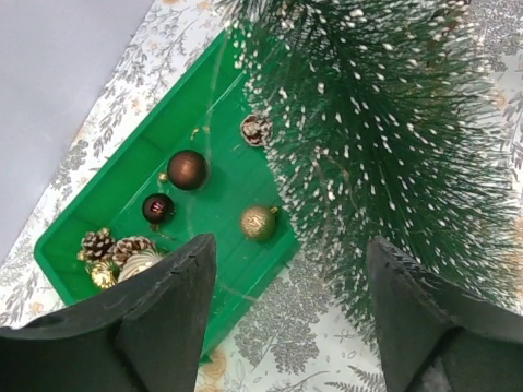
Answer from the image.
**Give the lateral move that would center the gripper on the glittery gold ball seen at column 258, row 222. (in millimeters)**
left: 37 millimetres

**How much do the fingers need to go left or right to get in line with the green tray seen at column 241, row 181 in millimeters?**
left: 62 millimetres

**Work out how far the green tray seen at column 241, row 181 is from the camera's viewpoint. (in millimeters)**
501 millimetres

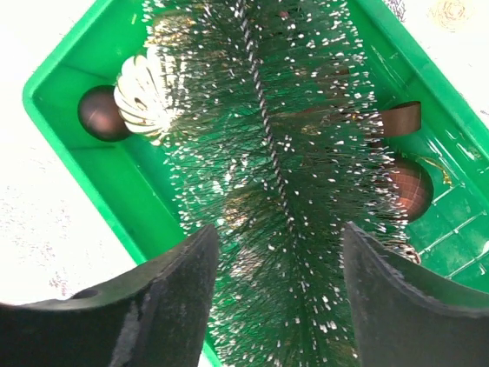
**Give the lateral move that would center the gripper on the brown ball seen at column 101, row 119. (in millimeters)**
left: 142 millimetres

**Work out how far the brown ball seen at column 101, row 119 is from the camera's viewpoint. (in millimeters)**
271 millimetres

